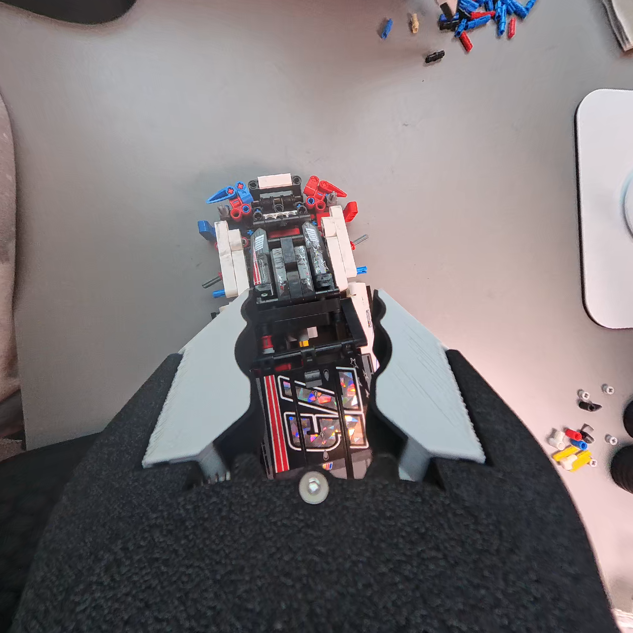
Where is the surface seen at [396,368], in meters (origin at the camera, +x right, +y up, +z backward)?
(0.026, -0.016, -0.085)

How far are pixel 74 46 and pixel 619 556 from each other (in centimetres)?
64.4

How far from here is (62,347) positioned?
20.0 cm

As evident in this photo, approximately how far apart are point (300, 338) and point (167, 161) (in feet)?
0.584

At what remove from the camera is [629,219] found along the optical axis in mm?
250

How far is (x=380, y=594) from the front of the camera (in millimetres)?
40

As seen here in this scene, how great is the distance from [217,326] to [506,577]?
99 mm

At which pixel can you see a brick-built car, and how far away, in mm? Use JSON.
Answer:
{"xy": [291, 260], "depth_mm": 174}

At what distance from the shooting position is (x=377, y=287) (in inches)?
9.04

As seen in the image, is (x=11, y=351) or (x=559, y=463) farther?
(x=559, y=463)

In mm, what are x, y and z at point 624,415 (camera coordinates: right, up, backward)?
(295, -95, -255)

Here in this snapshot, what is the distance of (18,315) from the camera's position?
0.197 meters

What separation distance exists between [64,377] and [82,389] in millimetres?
16

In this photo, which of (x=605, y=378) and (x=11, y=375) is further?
(x=605, y=378)

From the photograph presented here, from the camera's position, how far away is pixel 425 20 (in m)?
0.236

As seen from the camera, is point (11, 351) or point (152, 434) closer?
point (152, 434)

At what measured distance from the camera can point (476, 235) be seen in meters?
0.241

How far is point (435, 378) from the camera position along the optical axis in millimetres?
81
